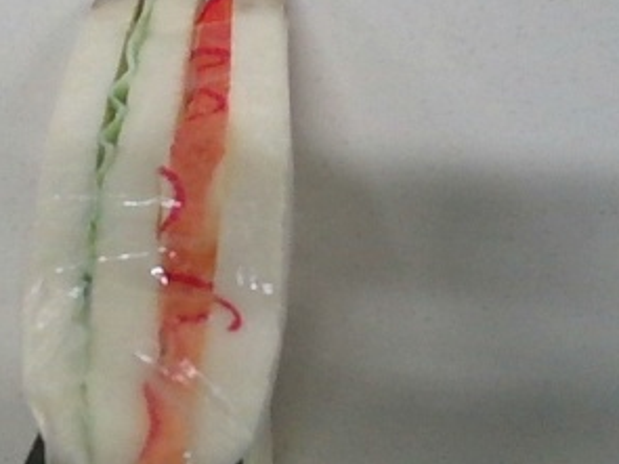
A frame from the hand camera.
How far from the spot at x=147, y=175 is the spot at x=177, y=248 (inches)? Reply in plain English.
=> Measured point to point, the spot at x=177, y=248 and the spot at x=147, y=175 are 0.7 inches apart.
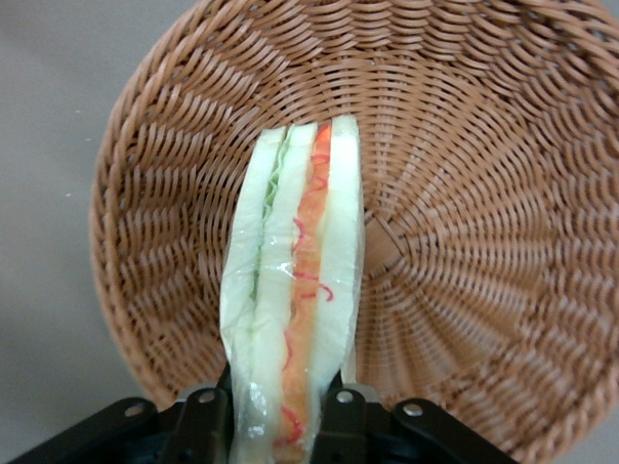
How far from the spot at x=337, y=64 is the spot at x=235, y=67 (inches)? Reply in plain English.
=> Measured point to point, the spot at x=235, y=67 and the spot at x=337, y=64 are 2.2 inches apart.
